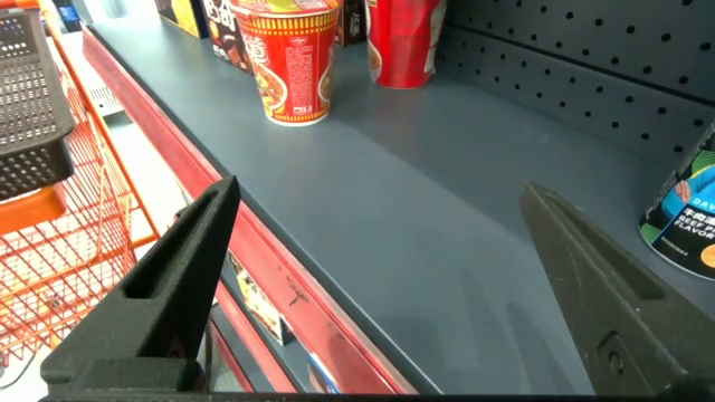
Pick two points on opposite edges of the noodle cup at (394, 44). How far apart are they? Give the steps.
True size ≈ 8.2 cm
Edges: (368, 44), (436, 44)
Size in the image = 436 − 368 = 68 px
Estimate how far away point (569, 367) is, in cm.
20.6
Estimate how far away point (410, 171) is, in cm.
33.8
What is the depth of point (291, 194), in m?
0.31
